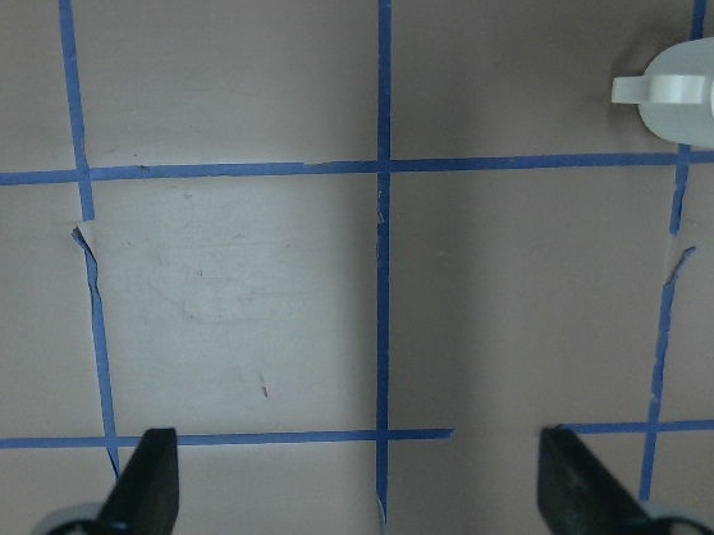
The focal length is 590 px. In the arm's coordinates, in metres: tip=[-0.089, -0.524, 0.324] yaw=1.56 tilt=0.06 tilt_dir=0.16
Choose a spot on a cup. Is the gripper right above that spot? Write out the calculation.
Cup: pixel (683, 94)
Spot straight below the gripper: (321, 231)
Gap right in the picture: about 0.232 m
Gap up in the picture: about 0.102 m
Picture right, in the arm's axes = (cos(yaw), sin(yaw)) = (cos(1.56), sin(1.56)) = (0.011, 1.000)
Picture up, in the arm's axes = (-sin(yaw), cos(yaw)) = (-1.000, 0.011)
Move = gap right * picture right + gap up * picture up = 0.232 * (0.011, 1.000) + 0.102 * (-1.000, 0.011) = (-0.099, 0.233) m
New position = tip + move = (-0.089, -0.524) + (-0.099, 0.233) = (-0.188, -0.291) m
Length of the move = sqrt((-0.099)^2 + 0.233^2) = 0.253 m
Lined up (within 0.02 m)? 0.253 >= 0.02, so no
